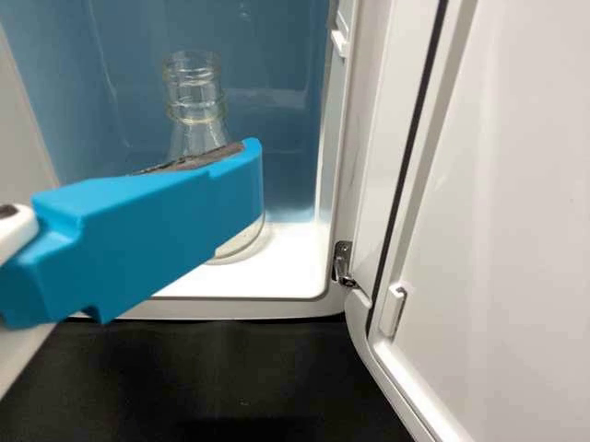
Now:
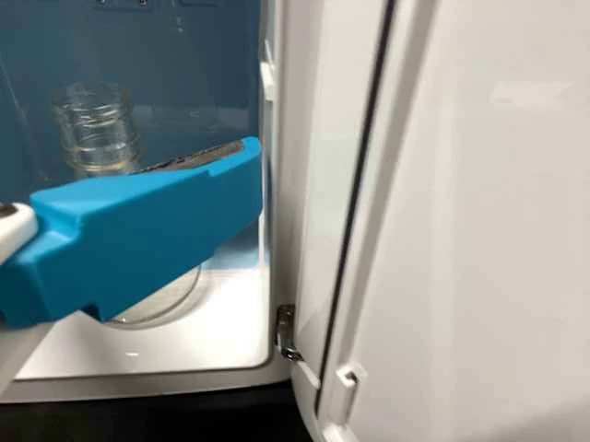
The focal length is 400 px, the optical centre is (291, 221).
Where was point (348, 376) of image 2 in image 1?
[398, 290]
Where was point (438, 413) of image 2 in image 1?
[475, 305]
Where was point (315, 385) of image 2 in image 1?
[368, 306]
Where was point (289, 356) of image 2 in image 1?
[346, 284]
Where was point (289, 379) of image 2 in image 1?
[342, 312]
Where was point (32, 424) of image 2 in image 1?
[132, 333]
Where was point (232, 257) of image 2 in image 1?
[290, 212]
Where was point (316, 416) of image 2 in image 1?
[367, 335]
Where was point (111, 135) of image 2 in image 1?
[204, 94]
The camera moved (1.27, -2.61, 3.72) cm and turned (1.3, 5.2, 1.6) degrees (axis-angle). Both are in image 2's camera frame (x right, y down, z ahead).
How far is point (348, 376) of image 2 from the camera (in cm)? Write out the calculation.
In image 1: (398, 290)
Lens distortion: small
With the camera's turn undone = (398, 290) rotated by (-1.3, -5.2, -1.6) degrees = (362, 295)
Parallax in y = 295 - 376 = -81 px
Pixels from centre = 295 - 221 = 74 px
Depth = (focal length × move down - pixels from centre × move ahead) / parallax = (400 × (-2.61) - 74 × 3.72) / (-81) = (-1044 - 275.28) / (-81) = -1319.28 / (-81) = 16.3 cm
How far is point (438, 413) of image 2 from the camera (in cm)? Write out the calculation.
In image 1: (475, 305)
Lens distortion: small
With the camera's turn undone = (475, 305) rotated by (-1.3, -5.2, -1.6) degrees = (436, 307)
Parallax in y = 307 - 413 = -106 px
Pixels from centre = 307 - 221 = 86 px
Depth = (focal length × move down - pixels from centre × move ahead) / parallax = (400 × (-2.61) - 86 × 3.72) / (-106) = (-1044 - 319.92) / (-106) = -1363.92 / (-106) = 12.9 cm
